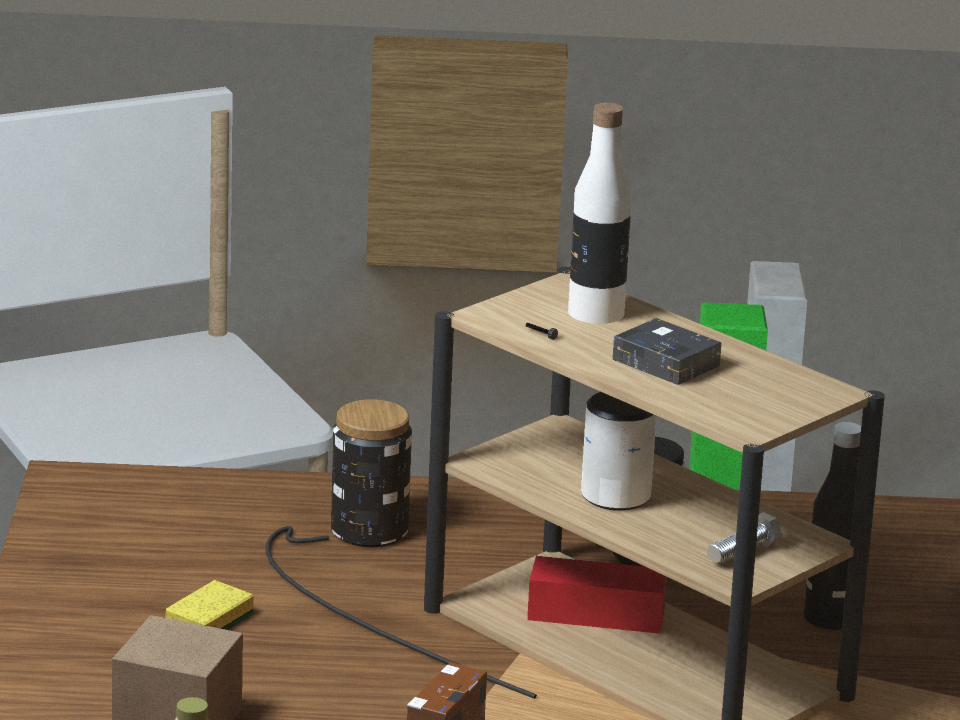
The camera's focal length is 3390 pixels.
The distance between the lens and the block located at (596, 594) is 3.7 metres.
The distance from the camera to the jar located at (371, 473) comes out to 3.8 metres.
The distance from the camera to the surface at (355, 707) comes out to 3.5 metres.
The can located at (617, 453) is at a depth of 3.5 metres.
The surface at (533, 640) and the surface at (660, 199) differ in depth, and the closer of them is the surface at (533, 640).
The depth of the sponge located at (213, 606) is 3.7 metres.
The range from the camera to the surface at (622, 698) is 3.5 metres.
